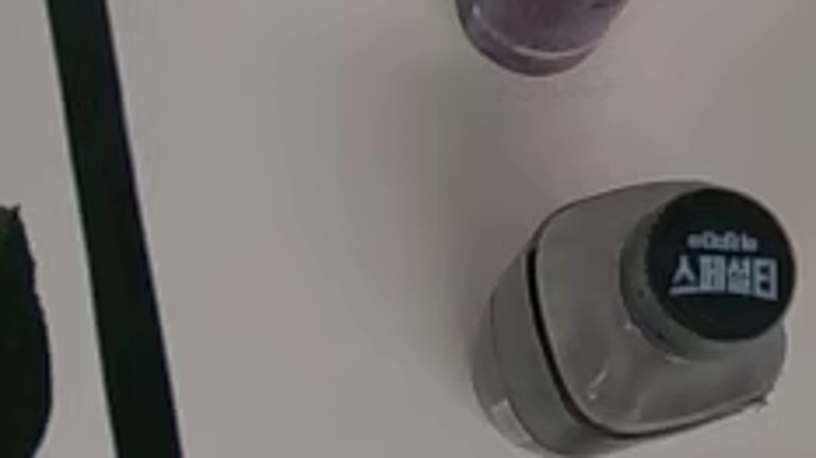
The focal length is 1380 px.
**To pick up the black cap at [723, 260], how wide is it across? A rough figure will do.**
4 cm

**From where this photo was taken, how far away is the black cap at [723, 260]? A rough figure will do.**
33 cm

